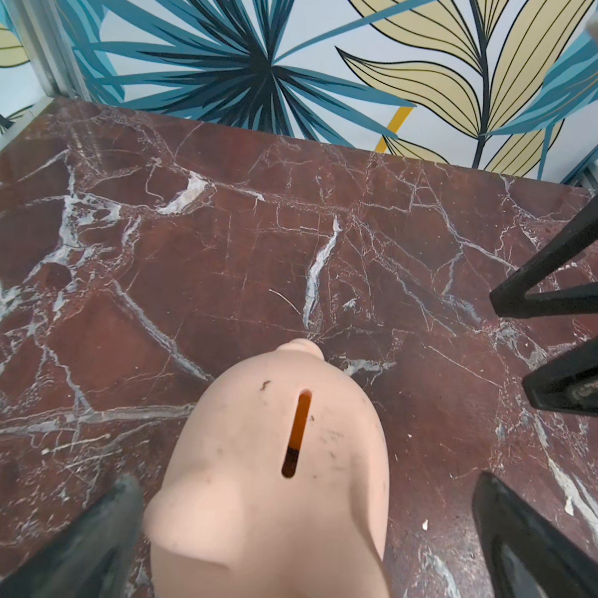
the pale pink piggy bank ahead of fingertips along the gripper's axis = 0.5 cm
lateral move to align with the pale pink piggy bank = Left 1.3 cm
